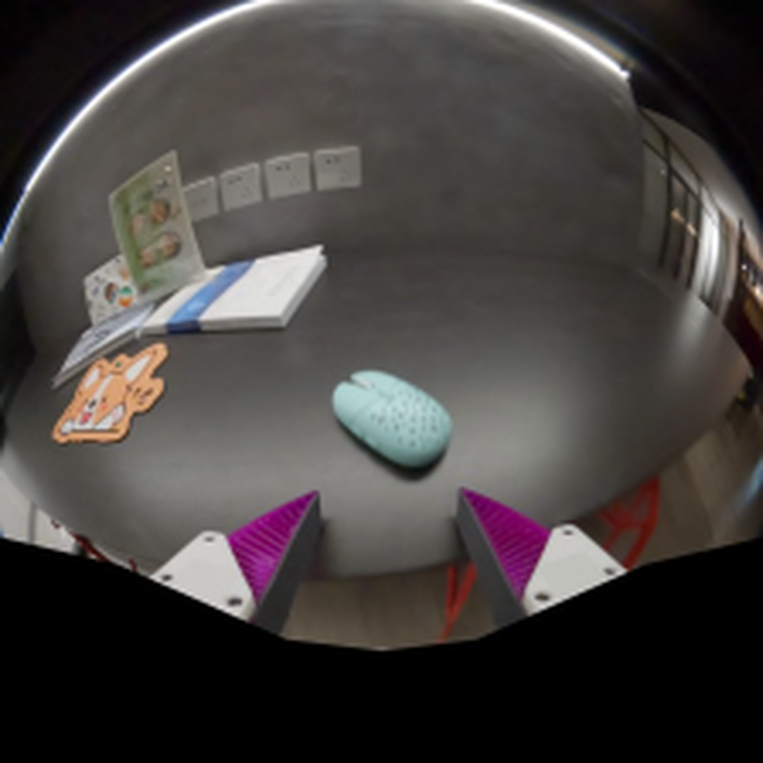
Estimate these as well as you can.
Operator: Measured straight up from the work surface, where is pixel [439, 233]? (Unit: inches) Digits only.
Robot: 1
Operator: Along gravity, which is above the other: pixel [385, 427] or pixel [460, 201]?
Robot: pixel [460, 201]
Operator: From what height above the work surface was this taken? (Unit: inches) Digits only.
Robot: 8
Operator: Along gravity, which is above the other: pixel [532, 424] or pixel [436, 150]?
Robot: pixel [436, 150]
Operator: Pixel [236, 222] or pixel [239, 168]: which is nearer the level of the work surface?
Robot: pixel [236, 222]
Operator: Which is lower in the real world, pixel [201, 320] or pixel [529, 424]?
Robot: pixel [529, 424]
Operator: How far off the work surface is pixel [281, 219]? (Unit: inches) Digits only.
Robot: 4
